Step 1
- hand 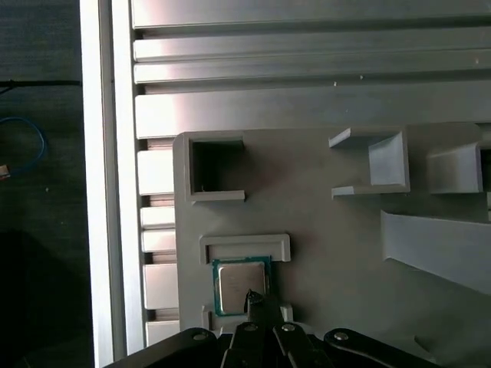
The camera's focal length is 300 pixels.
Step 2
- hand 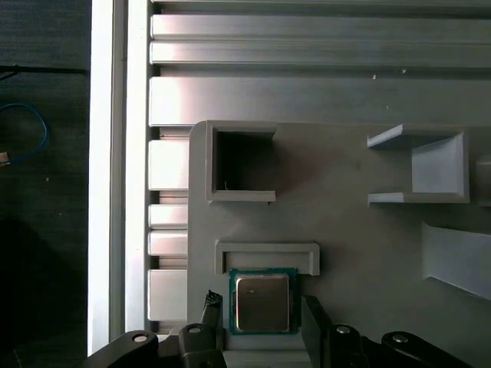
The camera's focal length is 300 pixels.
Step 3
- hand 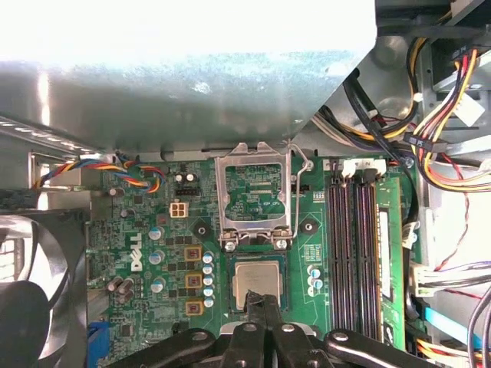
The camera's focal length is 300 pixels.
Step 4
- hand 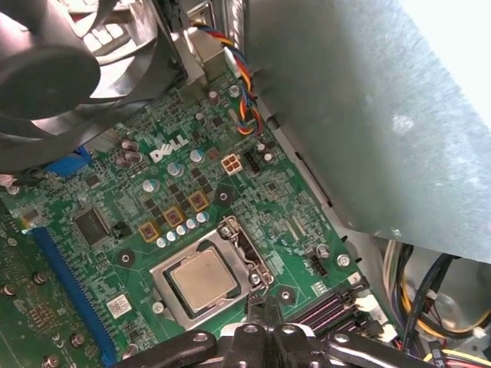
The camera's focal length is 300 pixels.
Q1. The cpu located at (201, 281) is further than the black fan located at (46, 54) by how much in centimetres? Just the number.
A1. 9.9

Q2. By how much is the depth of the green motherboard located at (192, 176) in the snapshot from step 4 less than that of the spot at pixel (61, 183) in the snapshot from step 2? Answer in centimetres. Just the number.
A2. 82.5

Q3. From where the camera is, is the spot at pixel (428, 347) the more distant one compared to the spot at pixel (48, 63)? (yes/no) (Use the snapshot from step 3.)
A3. Yes.

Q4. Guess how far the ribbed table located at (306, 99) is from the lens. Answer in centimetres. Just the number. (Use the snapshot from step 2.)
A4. 18.9

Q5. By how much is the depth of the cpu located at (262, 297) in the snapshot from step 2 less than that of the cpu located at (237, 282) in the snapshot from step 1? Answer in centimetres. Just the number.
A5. 2.6

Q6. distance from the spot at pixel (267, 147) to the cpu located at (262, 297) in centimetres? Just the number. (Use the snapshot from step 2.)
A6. 8.6

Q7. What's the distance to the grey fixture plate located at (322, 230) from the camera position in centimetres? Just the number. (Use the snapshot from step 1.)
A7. 20.7

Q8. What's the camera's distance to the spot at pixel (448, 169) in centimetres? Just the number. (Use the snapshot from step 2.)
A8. 15.3

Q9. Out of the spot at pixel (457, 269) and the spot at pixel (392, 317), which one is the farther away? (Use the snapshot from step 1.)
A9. spot at pixel (392, 317)

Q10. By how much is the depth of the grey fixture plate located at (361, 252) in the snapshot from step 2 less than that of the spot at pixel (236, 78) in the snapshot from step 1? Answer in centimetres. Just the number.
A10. 3.5

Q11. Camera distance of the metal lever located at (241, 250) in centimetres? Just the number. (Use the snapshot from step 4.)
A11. 19.5

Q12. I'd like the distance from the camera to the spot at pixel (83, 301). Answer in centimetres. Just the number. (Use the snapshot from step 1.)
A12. 103.6

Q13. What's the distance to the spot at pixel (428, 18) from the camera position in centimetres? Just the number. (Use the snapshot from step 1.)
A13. 22.0

